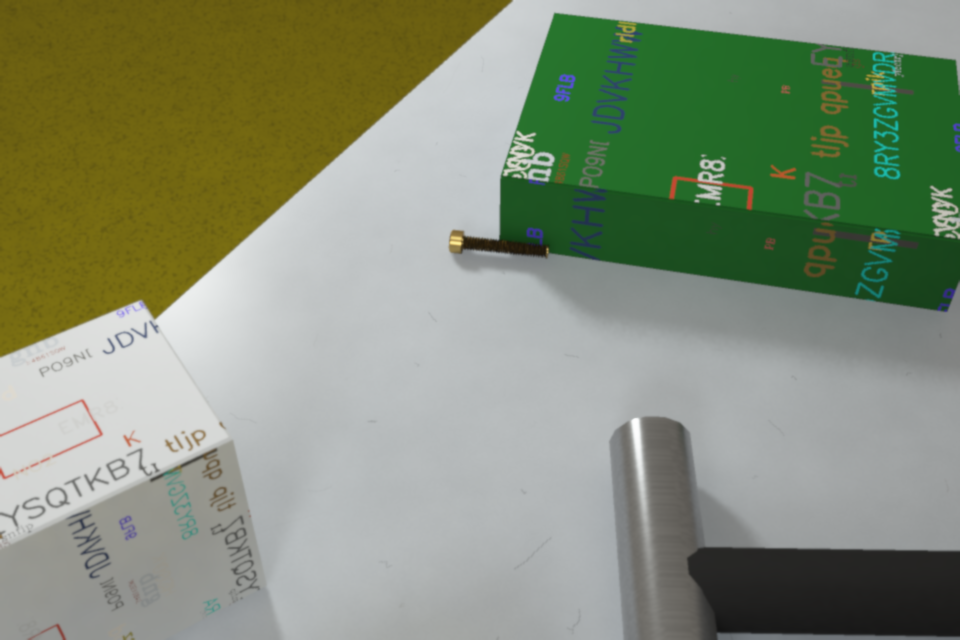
> Farther one, the bolt at (494,245) or the point at (873,47)?
the point at (873,47)
> From where the camera sits, does the book at (741,160) lie nearer than the point at (69,157)?
yes
> The point at (637,245) or the point at (687,24), farther from camera?
the point at (687,24)
> How far back from the lens is the point at (743,90)?
around 49.4 cm
> Need depth of the point at (834,126) from the camera.
around 47.6 cm
> How far back from the lens is the point at (759,230)?
around 44.6 cm
